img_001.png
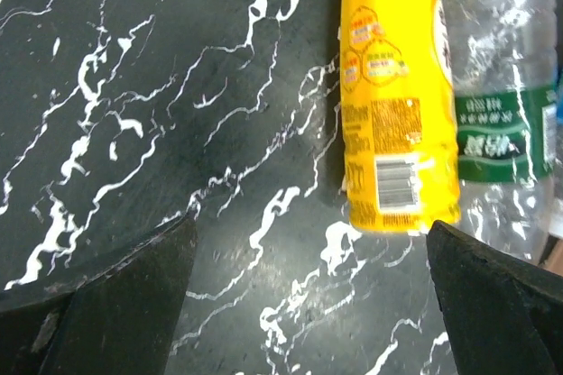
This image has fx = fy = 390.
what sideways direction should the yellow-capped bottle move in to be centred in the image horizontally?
left
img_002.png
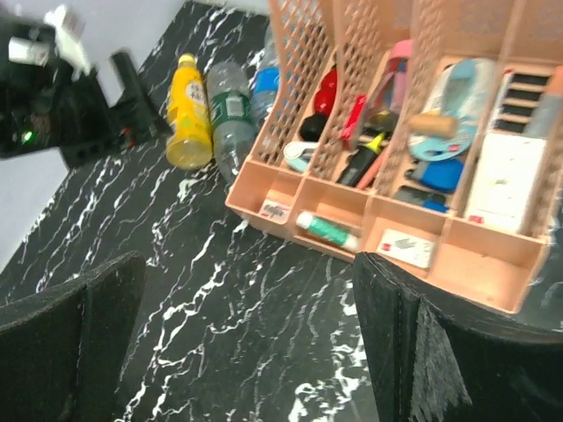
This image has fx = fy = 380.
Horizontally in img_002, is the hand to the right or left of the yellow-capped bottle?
right
